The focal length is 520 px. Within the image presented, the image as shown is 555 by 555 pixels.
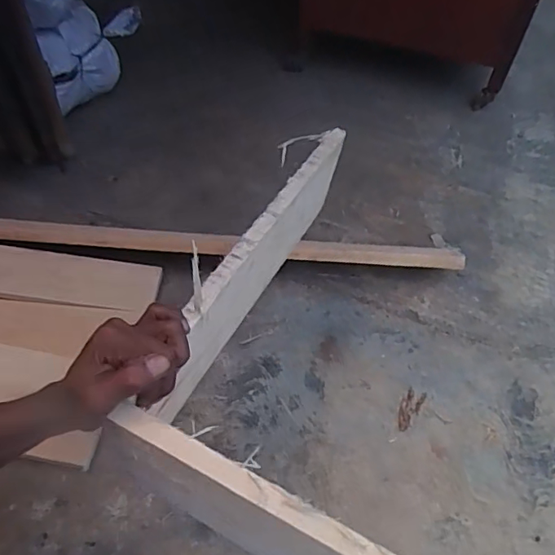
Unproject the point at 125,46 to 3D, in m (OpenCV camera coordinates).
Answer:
(-0.349, -0.530, 1.195)

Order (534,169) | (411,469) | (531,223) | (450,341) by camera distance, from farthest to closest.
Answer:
(534,169) → (531,223) → (450,341) → (411,469)

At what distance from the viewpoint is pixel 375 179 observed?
1067mm

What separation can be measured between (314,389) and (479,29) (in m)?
0.912

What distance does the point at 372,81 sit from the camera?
1.231m

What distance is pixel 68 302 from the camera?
2.671ft

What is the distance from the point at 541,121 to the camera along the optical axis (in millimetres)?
1209

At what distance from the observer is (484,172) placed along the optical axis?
109.1 cm

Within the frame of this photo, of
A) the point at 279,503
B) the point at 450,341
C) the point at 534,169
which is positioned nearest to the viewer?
the point at 279,503

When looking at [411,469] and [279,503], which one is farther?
[411,469]

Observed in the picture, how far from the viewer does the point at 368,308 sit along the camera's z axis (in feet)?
2.880

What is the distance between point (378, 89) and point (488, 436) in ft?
2.684

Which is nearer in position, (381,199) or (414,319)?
(414,319)

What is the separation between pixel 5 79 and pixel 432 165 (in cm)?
82.6

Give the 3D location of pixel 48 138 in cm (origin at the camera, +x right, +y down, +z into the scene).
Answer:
(-43.9, -26.7, 99.5)

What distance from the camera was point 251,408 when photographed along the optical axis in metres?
0.749

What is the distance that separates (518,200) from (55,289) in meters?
0.874

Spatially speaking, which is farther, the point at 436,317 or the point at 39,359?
the point at 436,317

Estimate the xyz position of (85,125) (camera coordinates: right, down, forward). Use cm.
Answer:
(-41.3, -32.5, 111.7)

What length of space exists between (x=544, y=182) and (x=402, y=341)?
517 mm

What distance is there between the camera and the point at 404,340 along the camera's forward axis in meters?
0.843

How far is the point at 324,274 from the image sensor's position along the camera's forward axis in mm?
916

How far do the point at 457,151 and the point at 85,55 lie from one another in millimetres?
812
